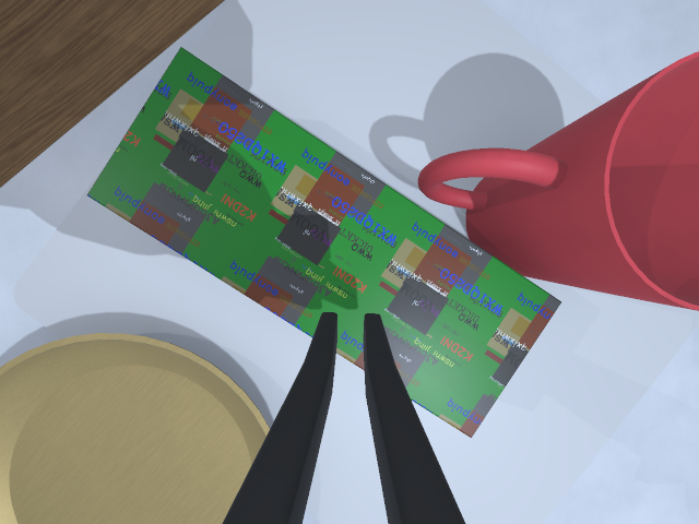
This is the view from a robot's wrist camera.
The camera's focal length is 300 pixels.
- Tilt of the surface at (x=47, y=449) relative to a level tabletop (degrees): 0
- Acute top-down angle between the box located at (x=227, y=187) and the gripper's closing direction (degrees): 32
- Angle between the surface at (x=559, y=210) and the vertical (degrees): 2
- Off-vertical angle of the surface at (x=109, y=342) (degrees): 45
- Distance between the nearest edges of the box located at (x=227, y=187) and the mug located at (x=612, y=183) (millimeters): 7
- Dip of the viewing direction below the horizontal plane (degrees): 87
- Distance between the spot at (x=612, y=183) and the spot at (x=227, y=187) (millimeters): 196
